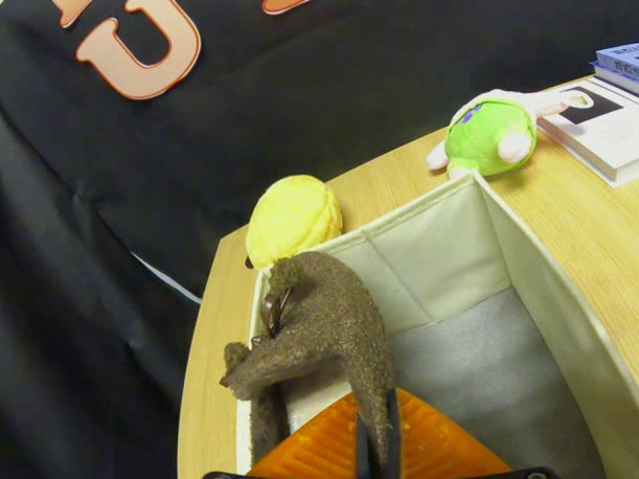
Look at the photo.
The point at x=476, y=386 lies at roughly 0.253 meters from the camera.
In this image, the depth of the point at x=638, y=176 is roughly 0.280 meters.
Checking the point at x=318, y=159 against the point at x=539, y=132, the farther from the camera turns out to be the point at x=318, y=159.
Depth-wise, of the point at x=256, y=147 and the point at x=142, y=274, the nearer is the point at x=256, y=147.
